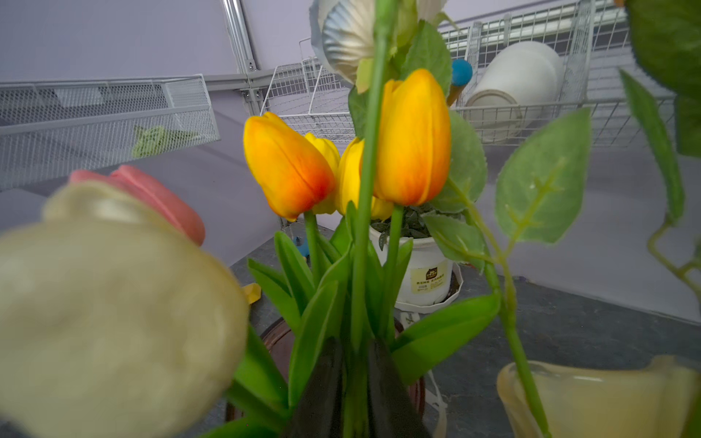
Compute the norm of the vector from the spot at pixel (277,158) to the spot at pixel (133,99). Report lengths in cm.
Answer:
~53.1 centimetres
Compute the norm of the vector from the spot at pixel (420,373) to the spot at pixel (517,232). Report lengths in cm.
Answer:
~7.0 centimetres
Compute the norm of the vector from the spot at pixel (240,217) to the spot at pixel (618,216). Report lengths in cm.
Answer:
~75.3 centimetres
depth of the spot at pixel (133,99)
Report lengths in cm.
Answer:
~44.5 centimetres
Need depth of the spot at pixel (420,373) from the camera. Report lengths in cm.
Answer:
~10.7 centimetres
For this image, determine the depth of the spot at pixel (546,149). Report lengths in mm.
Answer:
~96 millimetres
